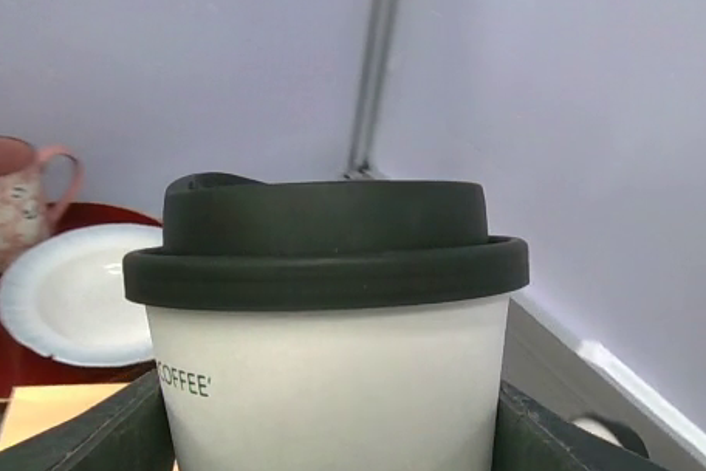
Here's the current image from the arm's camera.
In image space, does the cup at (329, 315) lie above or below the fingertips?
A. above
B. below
A. above
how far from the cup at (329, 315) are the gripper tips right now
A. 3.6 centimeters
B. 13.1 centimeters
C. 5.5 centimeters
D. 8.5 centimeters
C. 5.5 centimeters
